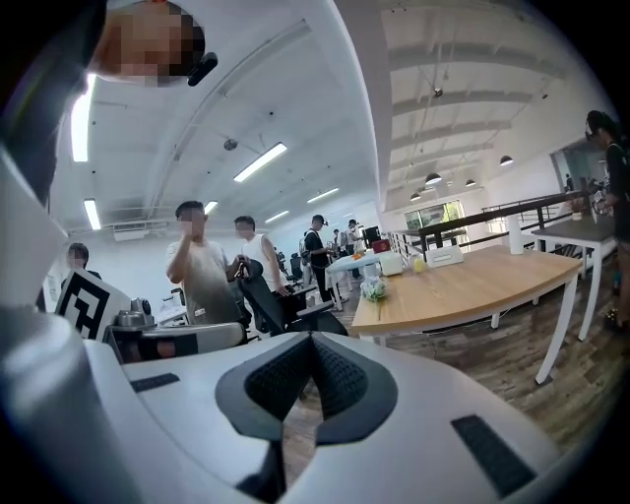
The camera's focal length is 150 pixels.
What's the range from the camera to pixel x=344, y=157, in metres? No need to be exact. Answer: Roughly 4.26 metres.
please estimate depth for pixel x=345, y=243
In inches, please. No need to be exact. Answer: Looks like 155 inches.
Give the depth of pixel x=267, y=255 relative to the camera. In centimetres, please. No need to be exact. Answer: Depth: 156 centimetres.
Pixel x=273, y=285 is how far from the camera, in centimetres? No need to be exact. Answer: Around 155 centimetres.
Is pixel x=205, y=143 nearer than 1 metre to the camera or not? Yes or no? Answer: no
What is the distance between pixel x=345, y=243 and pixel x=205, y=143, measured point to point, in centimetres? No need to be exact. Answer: Straight line: 392 centimetres.
